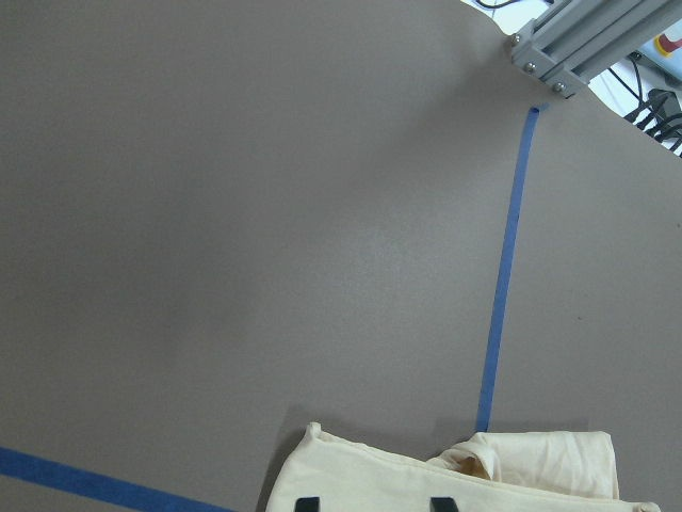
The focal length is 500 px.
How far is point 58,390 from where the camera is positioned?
0.729 ft

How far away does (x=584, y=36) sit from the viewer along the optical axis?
14.55 inches

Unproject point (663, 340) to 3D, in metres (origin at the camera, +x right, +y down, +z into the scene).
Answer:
(0.264, 0.067, 0.405)

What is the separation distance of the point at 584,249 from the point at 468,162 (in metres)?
0.121

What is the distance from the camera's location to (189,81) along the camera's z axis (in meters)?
0.290

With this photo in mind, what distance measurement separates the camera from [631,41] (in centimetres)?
36.2

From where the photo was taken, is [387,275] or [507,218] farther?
[507,218]

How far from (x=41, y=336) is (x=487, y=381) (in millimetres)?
254

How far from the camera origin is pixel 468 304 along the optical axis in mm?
331

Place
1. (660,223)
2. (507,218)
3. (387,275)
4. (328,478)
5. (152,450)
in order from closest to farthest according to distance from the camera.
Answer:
1. (152,450)
2. (328,478)
3. (387,275)
4. (507,218)
5. (660,223)

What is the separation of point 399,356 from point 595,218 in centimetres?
22.7

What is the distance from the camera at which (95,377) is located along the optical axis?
0.754 ft

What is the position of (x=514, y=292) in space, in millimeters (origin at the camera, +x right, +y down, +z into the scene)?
(122, 24, 351)

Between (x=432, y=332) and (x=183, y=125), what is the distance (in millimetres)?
194

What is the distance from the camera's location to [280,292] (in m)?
0.279

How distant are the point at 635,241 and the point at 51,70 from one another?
444 millimetres

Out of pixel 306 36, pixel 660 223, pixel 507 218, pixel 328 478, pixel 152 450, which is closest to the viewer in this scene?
pixel 152 450

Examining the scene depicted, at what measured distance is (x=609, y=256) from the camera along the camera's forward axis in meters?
0.404

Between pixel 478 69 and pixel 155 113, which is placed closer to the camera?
pixel 155 113

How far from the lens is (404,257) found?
0.320m

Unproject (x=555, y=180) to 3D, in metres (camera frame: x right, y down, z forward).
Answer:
(0.173, -0.063, 0.402)

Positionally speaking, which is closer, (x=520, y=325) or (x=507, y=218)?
(x=520, y=325)

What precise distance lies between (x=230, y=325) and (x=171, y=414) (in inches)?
2.03
